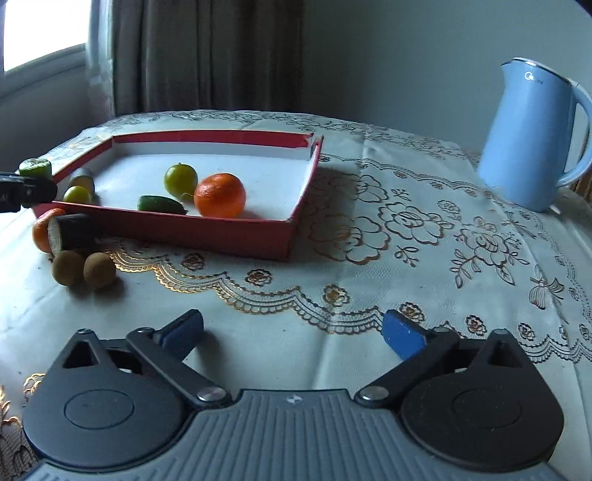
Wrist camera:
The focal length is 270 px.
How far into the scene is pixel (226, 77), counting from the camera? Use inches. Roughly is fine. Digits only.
34
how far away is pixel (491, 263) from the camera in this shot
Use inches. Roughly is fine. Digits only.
8
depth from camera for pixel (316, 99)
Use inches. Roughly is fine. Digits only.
46
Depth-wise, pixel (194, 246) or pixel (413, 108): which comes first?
pixel (194, 246)
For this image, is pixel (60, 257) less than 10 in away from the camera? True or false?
True
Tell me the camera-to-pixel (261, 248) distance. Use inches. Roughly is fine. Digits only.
8
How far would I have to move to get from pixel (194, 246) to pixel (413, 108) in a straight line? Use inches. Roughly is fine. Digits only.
41
